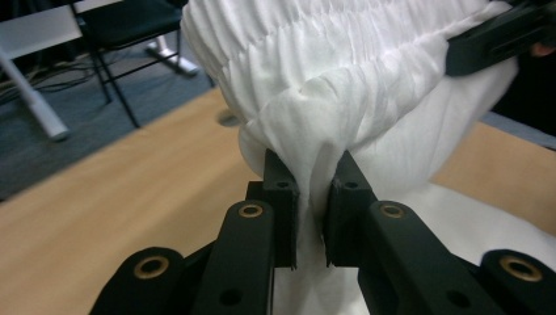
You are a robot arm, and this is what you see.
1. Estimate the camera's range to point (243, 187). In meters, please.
0.358 m
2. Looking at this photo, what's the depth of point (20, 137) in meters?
1.347 m
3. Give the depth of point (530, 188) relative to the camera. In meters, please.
0.350 m
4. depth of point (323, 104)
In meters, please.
0.093 m
